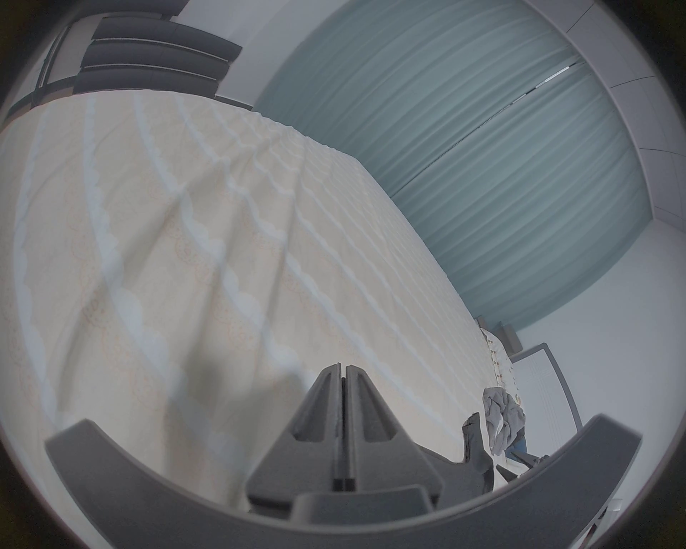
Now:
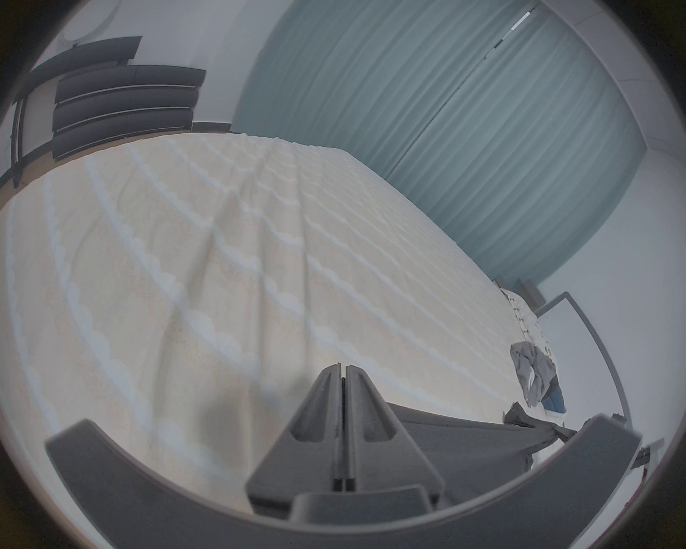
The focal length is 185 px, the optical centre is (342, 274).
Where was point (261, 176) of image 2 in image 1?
[261, 157]
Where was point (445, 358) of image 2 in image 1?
[419, 400]
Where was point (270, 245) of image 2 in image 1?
[245, 231]
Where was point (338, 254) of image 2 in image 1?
[324, 261]
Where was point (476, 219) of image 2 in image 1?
[470, 256]
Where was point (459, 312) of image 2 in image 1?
[441, 349]
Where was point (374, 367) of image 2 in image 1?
hidden
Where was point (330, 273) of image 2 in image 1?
[309, 281]
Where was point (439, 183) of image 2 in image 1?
[442, 213]
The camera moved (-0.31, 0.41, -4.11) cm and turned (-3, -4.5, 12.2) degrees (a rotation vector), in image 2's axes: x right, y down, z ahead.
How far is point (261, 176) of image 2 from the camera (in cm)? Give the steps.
Match in image 1: (261, 157)
Lens distortion: too large to triangulate
Depth by eye: about 31.0 cm
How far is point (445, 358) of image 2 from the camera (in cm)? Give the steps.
Match in image 1: (419, 400)
Lens distortion: too large to triangulate
Depth by eye: about 26.6 cm
